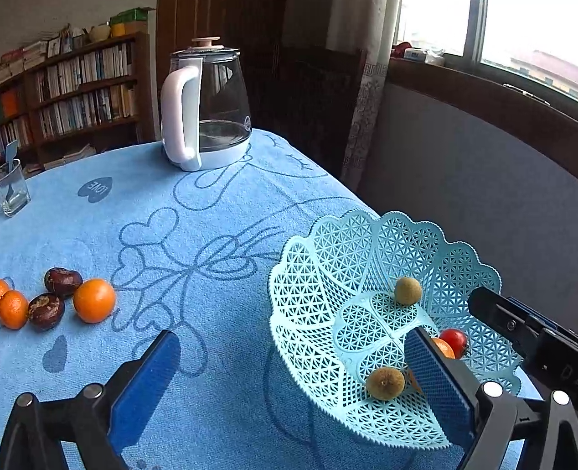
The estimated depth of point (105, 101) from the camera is 129.0 centimetres.
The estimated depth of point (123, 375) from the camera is 7.0 centimetres.
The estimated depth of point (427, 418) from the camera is 14.5 centimetres.
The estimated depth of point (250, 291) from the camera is 24.5 centimetres.
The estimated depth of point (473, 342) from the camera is 19.6 centimetres.
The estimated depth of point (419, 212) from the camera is 89.1 centimetres.
